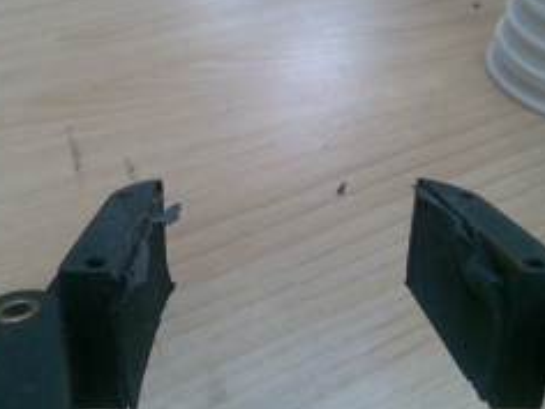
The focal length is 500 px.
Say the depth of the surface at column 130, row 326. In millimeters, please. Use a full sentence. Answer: Along the camera's viewing axis, the surface at column 130, row 326 is 75 mm out.
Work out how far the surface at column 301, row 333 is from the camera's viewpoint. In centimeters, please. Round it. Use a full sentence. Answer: In camera coordinates, the surface at column 301, row 333 has a depth of 17 cm.
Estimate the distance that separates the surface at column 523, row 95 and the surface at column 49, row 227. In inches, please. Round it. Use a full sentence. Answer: The surface at column 49, row 227 lies at a distance from the surface at column 523, row 95 of about 9 in.
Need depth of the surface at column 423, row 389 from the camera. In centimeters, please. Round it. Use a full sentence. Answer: In camera coordinates, the surface at column 423, row 389 has a depth of 16 cm.
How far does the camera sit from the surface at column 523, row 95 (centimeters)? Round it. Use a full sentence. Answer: The distance between the lens and the surface at column 523, row 95 is 25 cm.
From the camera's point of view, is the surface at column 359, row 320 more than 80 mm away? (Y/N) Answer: Y.
